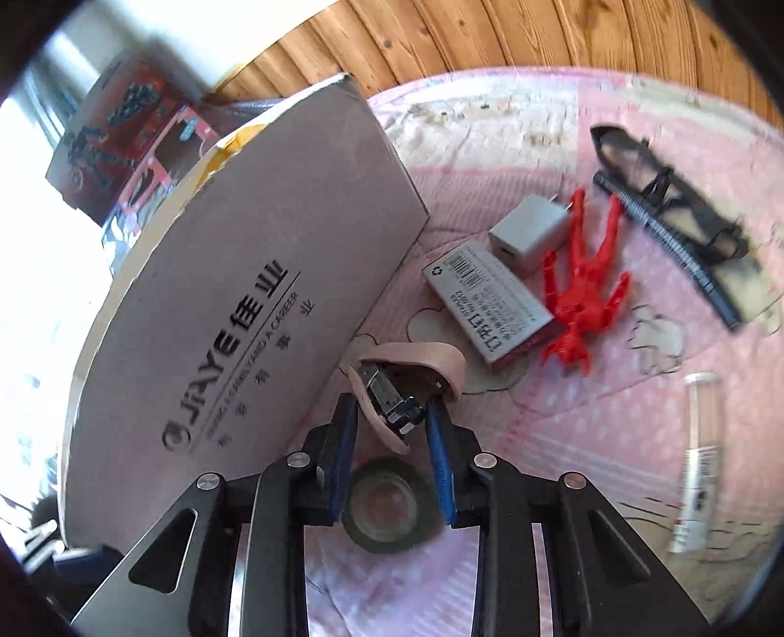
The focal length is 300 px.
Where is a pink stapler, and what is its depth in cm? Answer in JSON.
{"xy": [393, 381], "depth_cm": 13.0}
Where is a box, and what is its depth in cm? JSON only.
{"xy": [491, 304], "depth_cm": 13.3}
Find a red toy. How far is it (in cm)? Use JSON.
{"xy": [578, 308], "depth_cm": 11.7}
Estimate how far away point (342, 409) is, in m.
0.110
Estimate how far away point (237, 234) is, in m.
0.113
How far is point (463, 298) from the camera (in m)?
0.141
